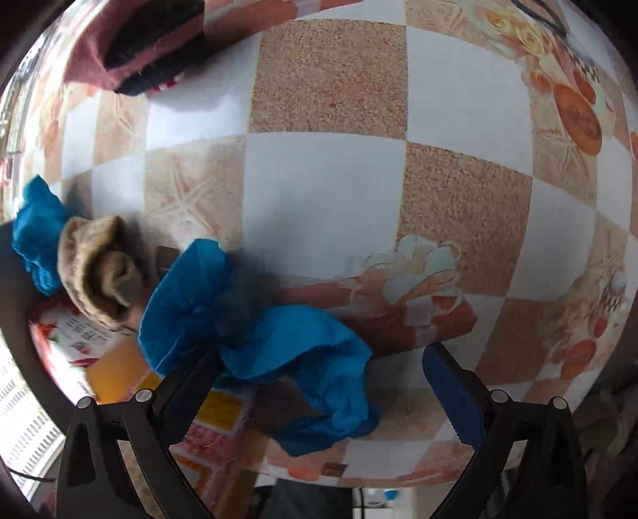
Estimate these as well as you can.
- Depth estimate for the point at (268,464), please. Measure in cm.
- approx. 18.8 cm
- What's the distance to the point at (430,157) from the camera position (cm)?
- approx. 9.1 cm
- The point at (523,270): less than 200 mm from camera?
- yes
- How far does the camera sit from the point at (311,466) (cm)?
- approx. 17.9 cm
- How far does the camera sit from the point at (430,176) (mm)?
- approx. 94 mm
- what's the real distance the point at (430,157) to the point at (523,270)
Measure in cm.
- approx. 7.9 cm
